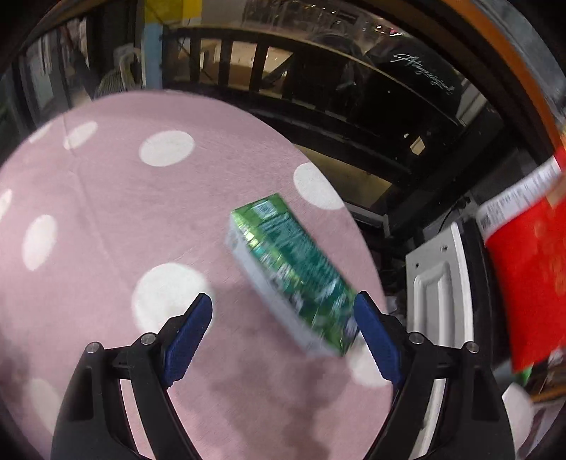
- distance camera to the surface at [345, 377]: 6.0 in
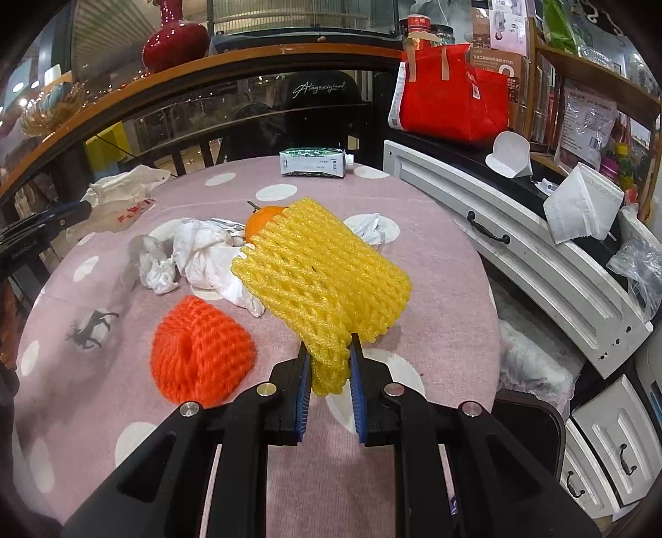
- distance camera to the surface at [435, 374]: 6.4 in
